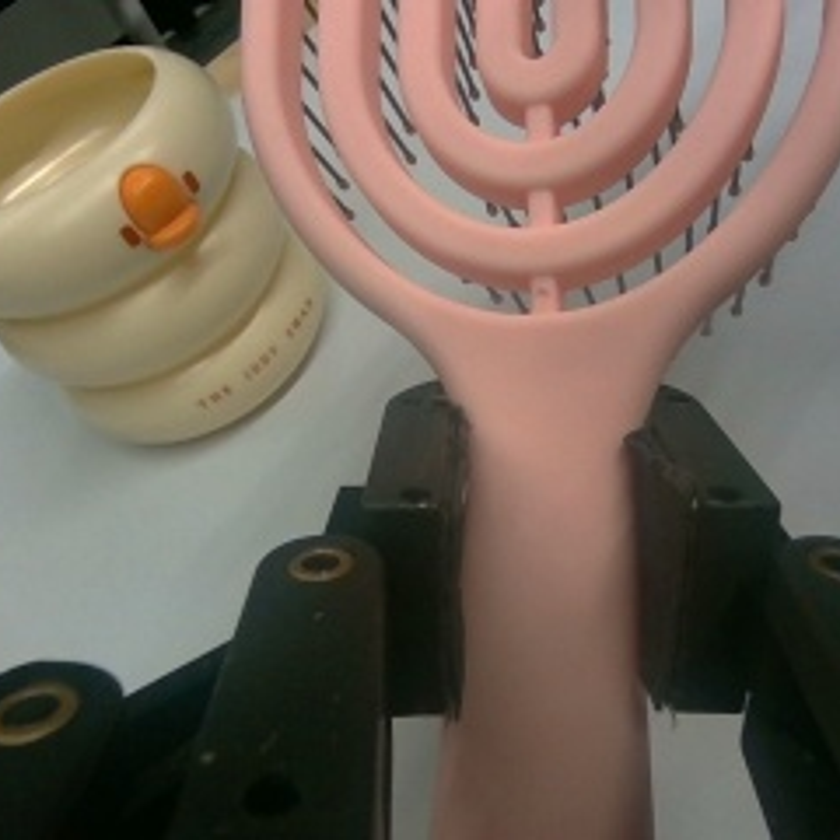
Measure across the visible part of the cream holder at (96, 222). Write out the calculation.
True size ~ 12.7 cm
Edges: (18, 85), (202, 431)
Apparent size = sqrt((202 - 18)**2 + (431 - 85)**2) = 392 px
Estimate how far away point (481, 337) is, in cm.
8.9
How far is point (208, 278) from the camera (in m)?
0.226
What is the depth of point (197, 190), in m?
0.211
